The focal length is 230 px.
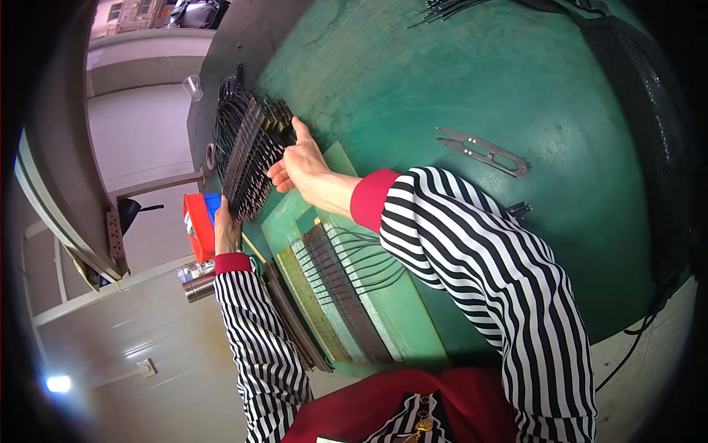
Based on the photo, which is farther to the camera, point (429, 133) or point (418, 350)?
point (418, 350)

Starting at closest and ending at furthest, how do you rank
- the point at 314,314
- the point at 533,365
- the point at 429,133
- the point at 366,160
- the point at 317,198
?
the point at 533,365
the point at 429,133
the point at 317,198
the point at 366,160
the point at 314,314

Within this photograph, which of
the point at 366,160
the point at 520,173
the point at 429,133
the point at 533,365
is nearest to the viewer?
the point at 533,365

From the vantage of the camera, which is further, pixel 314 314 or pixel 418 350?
pixel 314 314

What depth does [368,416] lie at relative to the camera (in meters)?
0.194

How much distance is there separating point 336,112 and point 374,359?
40.5cm

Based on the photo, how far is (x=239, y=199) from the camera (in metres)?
0.428

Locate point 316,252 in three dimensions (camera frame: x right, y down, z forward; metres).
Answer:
(-0.071, 0.048, 0.378)

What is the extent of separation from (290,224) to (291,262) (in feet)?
0.258

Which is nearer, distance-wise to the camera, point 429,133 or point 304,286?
point 429,133

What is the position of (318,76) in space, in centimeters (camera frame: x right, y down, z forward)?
(-6.1, -22.5, 29.1)

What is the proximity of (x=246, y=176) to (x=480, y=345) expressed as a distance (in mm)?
476

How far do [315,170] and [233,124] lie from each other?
0.268 meters

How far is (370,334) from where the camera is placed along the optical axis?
0.344 metres

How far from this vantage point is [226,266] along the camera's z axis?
14.83 inches

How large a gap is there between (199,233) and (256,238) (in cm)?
19.1

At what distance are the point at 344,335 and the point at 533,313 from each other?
34.5cm

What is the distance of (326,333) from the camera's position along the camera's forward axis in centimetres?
41.8

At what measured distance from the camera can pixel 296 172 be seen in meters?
0.254

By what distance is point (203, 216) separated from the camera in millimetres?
548

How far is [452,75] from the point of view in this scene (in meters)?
0.188

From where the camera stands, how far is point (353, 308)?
13.95 inches

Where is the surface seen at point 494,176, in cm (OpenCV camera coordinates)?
(13.6, -4.7, 19.4)
